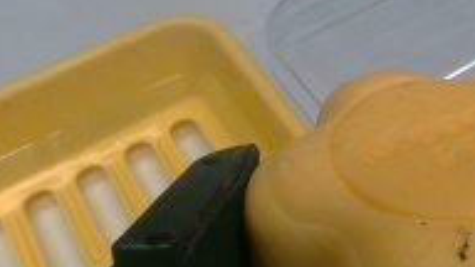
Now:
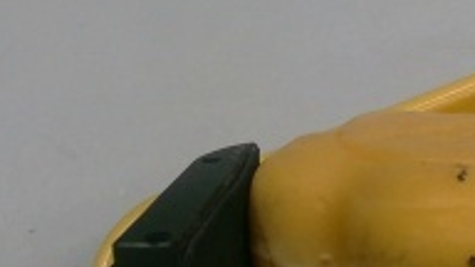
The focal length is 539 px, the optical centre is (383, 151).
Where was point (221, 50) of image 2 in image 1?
out of view
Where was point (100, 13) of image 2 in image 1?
out of view
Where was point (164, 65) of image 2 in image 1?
out of view
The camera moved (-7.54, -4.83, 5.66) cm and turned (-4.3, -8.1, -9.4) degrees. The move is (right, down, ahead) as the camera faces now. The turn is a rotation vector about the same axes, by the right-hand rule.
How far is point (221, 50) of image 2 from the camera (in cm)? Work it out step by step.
Match in image 1: out of view, so can't triangulate
Depth ≈ 18.6 cm
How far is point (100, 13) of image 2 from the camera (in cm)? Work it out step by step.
Match in image 1: out of view, so can't triangulate
Depth ≈ 19.5 cm
